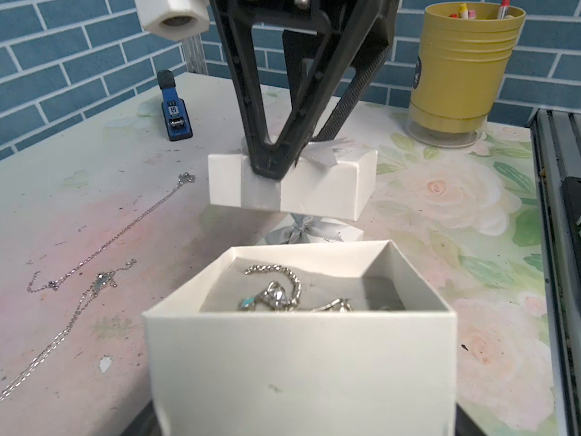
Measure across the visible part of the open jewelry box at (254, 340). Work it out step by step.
True size ~ 6.4 cm
Edges: (145, 337), (455, 348)
Size in the image = sqrt((455 - 145)**2 + (348 - 337)**2) = 310 px
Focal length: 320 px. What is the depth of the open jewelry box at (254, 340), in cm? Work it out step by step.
Distance from the camera = focal length * true size / size in the image = 320 * 6.4 / 310 = 6.6 cm
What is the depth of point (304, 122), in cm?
14.1
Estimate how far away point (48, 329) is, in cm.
26.5
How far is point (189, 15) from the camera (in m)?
0.17
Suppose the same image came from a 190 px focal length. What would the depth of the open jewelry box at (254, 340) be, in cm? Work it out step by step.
Distance from the camera = focal length * true size / size in the image = 190 * 6.4 / 310 = 3.9 cm
